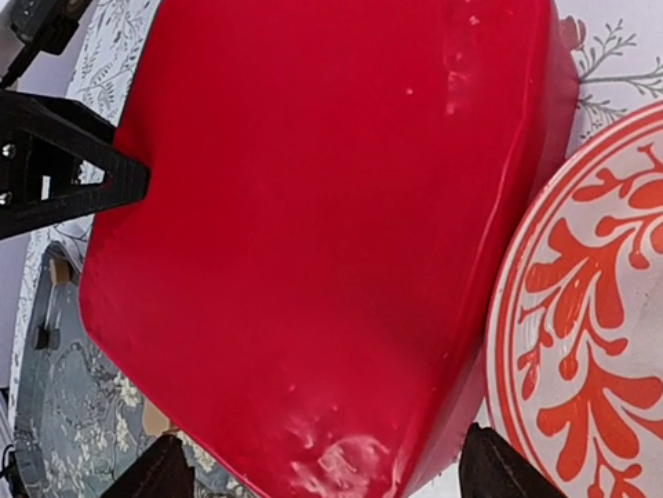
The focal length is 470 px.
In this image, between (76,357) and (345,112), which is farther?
(76,357)

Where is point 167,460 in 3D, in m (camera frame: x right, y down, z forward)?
(-0.033, 0.043, 0.085)

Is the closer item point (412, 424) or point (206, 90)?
point (412, 424)

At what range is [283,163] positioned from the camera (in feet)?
0.49

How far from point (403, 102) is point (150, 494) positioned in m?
0.12

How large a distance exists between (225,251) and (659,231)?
0.481ft

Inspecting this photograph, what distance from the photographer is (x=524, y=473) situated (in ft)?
0.24

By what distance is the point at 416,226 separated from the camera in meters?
0.12

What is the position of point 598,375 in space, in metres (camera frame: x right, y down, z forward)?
(0.084, 0.041, 0.129)

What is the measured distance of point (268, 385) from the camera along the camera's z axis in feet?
0.47

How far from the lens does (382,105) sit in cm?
13.2

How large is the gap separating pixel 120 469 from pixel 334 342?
0.27 metres

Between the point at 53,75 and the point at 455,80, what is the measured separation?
21.08 inches

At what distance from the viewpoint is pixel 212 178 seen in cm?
16.8

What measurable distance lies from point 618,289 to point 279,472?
12.3 centimetres

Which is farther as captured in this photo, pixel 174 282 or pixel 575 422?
pixel 174 282

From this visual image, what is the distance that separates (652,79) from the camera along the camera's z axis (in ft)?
0.44

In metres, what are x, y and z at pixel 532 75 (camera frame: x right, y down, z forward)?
(0.053, -0.045, 0.110)

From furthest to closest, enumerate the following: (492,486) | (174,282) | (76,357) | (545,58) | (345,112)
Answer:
(76,357), (174,282), (345,112), (545,58), (492,486)

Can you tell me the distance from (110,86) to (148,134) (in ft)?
0.77

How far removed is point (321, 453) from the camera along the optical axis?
0.13 meters

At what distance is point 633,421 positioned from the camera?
0.12m

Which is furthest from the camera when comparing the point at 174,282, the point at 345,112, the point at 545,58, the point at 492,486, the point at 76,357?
the point at 76,357
